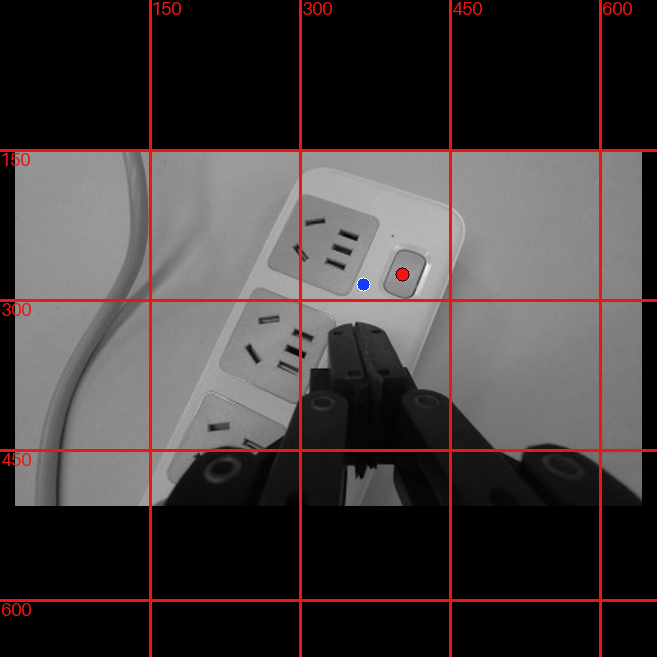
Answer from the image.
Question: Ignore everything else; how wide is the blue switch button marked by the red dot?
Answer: Maybe 11 millimetres.

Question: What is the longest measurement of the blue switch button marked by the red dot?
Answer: 17 millimetres.

